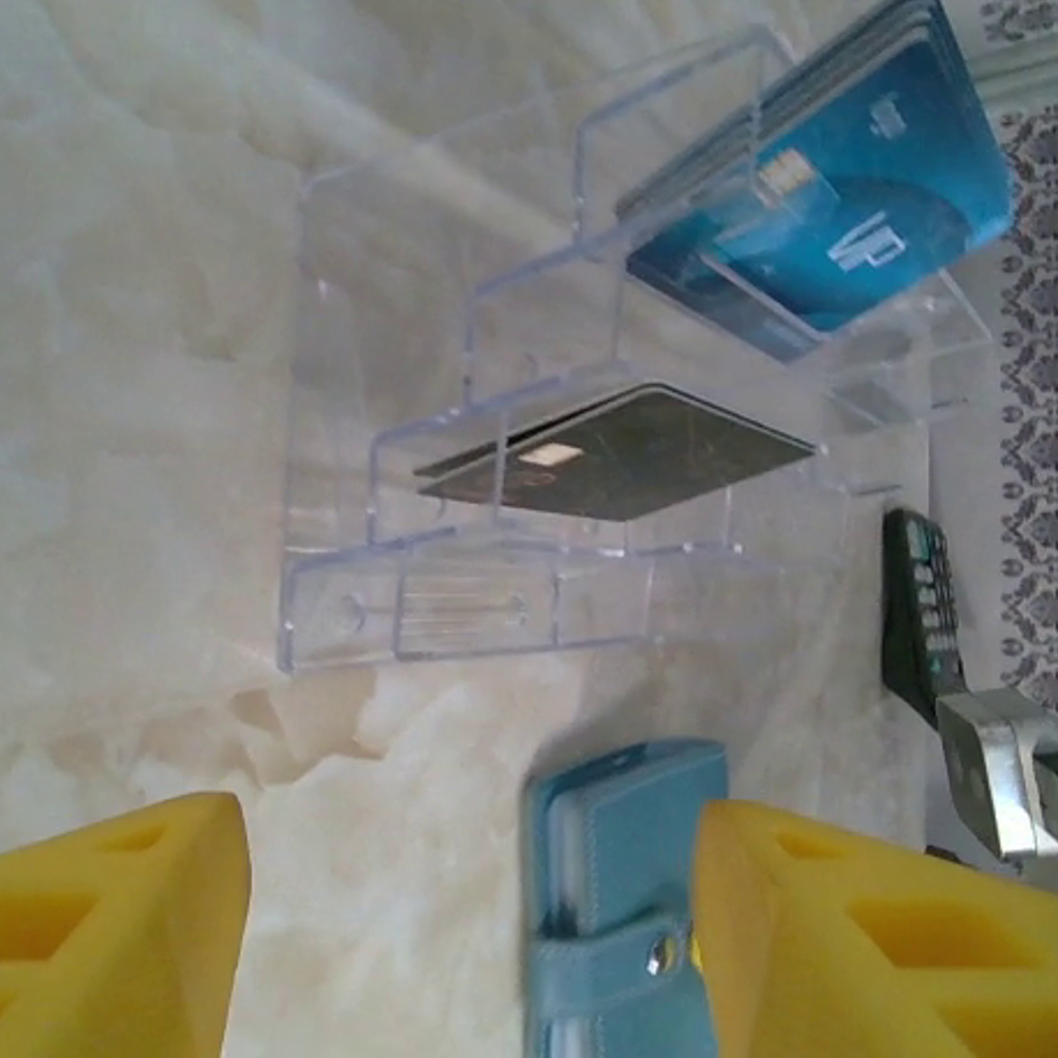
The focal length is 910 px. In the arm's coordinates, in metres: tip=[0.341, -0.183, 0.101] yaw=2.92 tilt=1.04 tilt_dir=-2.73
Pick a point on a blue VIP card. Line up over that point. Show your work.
Blue VIP card: pixel (881, 169)
Where the gripper would land: (37, 747)
Offset right in the picture ~ 0.085 m
Offset up in the picture ~ 0.098 m
Picture right, in the arm's axes = (cos(yaw), sin(yaw)) = (cos(2.92), sin(2.92)) = (-0.976, 0.220)
Picture up, in the arm's axes = (-sin(yaw), cos(yaw)) = (-0.220, -0.976)
Move = offset right * picture right + offset up * picture up = 0.085 * (-0.976, 0.220) + 0.098 * (-0.220, -0.976) = (-0.105, -0.077) m
New position = tip + move = (0.341, -0.183) + (-0.105, -0.077) = (0.236, -0.260) m
Distance to move = sqrt((-0.105)**2 + (-0.077)**2) = 0.130 m
Already lined up (within 0.02 m)? 0.130 >= 0.02, so no
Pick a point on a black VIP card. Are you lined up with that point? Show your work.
Black VIP card: pixel (650, 446)
Where the gripper would land: (37, 747)
Offset right in the picture ~ 0.085 m
Offset up in the picture ~ 0.053 m
Picture right, in the arm's axes = (cos(yaw), sin(yaw)) = (cos(2.92), sin(2.92)) = (-0.976, 0.220)
Picture up, in the arm's axes = (-sin(yaw), cos(yaw)) = (-0.220, -0.976)
Move = offset right * picture right + offset up * picture up = 0.085 * (-0.976, 0.220) + 0.053 * (-0.220, -0.976) = (-0.095, -0.033) m
New position = tip + move = (0.341, -0.183) + (-0.095, -0.033) = (0.246, -0.216) m
Distance to move = sqrt((-0.095)**2 + (-0.033)**2) = 0.101 m
Lined up (within 0.02 m)? 0.101 >= 0.02, so no
